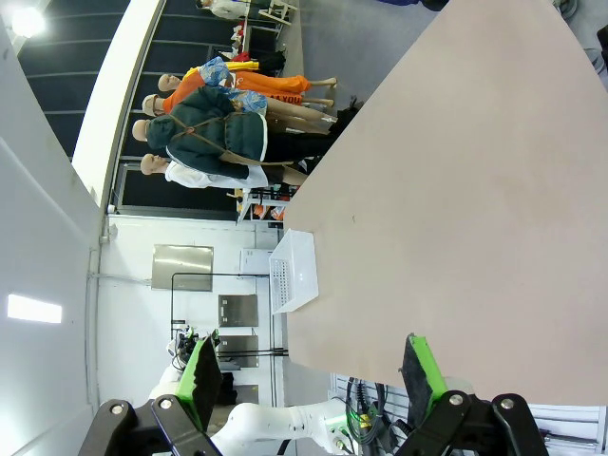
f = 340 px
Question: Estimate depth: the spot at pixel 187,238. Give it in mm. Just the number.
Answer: 4321

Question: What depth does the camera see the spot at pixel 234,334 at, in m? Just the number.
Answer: 4.200

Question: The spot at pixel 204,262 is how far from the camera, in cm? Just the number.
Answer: 431.4

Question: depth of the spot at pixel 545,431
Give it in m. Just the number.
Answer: 0.388

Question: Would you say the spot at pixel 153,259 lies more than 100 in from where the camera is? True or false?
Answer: true

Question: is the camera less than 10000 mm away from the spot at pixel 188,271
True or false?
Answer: true

